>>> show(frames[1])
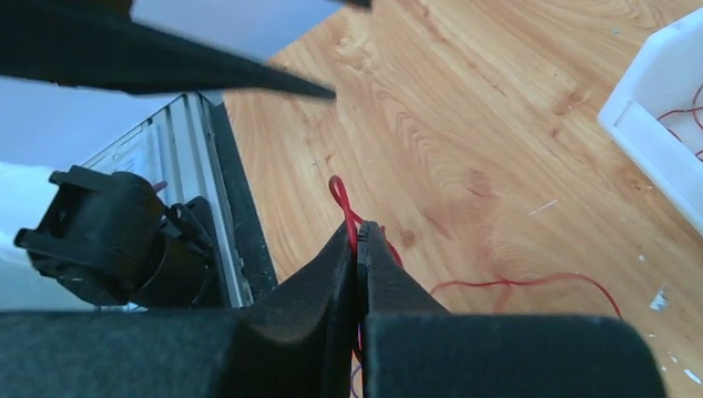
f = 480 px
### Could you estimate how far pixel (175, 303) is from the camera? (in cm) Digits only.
41.4

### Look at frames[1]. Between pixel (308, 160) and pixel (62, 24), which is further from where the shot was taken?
pixel (308, 160)

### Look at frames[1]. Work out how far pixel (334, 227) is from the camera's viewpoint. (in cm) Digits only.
41.9

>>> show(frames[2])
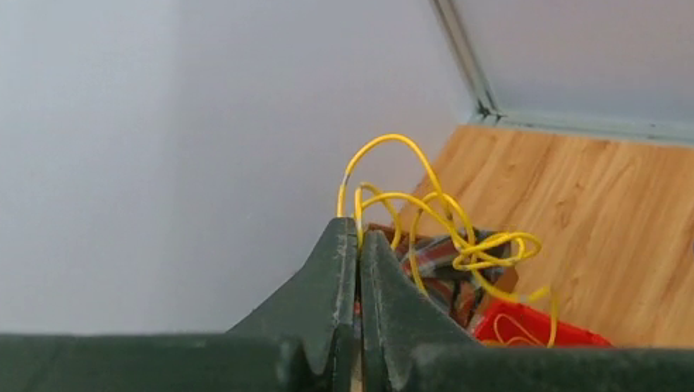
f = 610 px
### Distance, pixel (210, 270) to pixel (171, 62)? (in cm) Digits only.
26.9

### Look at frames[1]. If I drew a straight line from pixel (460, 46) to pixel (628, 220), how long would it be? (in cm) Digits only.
23.8

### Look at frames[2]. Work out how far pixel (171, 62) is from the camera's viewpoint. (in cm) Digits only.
71.1

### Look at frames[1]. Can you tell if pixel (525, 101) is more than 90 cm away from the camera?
No

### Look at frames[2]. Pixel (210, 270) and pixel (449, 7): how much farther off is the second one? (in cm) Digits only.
22.0

